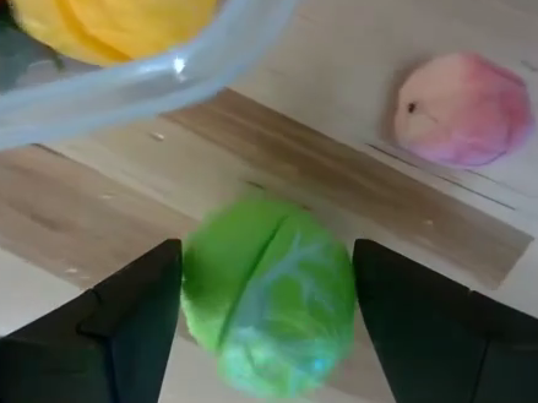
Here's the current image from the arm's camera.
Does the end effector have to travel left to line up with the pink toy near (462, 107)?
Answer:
no
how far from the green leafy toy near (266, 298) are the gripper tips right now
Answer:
24 mm
